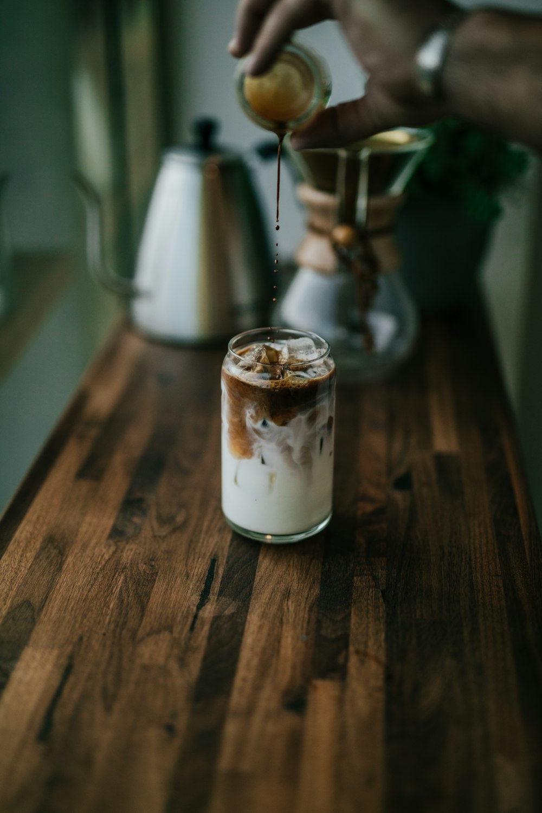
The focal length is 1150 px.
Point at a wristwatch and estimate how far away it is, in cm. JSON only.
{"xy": [434, 57], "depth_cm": 71.7}
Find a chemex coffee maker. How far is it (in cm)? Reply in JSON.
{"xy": [353, 252], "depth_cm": 99.3}
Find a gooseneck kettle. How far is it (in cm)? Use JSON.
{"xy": [193, 247], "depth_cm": 104.6}
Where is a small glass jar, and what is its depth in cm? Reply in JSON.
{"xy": [277, 433], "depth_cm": 79.2}
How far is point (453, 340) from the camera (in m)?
1.110
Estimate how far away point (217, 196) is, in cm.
104.1
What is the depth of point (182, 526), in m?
0.846
